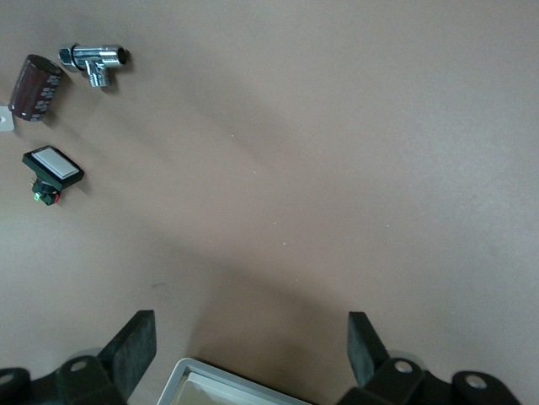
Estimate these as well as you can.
Estimate how much forward motion is left before the fingertips draw even with the metal fitting located at <94, 59>. I need it in millimetres.
156 mm
Quick one: is the metal fitting located at <94, 59> leftward of the tool tip?
yes
What is the vertical displacement of the metal fitting located at <94, 59> from the gripper axis in the end effector's frame (millimetres)?
up by 187 mm
